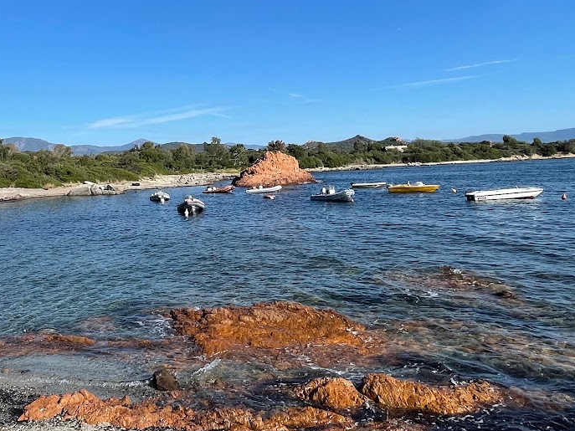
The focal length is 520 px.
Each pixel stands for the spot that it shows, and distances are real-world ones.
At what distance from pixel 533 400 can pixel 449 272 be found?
12.0m

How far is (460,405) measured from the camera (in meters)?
11.4

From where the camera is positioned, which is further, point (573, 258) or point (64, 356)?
point (573, 258)

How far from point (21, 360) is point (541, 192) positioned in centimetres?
5468

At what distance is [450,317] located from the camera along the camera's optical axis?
685 inches

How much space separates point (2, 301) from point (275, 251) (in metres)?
14.9

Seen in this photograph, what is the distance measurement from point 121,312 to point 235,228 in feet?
76.6

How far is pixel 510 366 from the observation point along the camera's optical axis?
1363cm

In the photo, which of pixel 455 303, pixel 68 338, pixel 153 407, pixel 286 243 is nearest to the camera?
pixel 153 407

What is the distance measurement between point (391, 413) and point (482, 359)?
3904mm

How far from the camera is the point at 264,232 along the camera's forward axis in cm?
3777

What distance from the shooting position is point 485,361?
13.9 meters

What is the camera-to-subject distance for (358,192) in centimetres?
7368

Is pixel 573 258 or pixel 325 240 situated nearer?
pixel 573 258

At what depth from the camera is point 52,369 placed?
12.3 metres

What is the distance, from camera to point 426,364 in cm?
1362

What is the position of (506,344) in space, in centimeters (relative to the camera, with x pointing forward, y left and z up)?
(1516, -482, -280)

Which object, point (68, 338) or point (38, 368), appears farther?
point (68, 338)

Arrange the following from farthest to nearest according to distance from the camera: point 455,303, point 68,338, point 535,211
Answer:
point 535,211
point 455,303
point 68,338

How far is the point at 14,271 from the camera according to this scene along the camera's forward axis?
927 inches

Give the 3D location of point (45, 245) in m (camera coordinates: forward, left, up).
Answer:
(31.38, 15.47, -2.05)

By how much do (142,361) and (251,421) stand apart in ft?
13.8

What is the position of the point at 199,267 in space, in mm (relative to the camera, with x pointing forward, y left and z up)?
(25504, 4491, -2344)
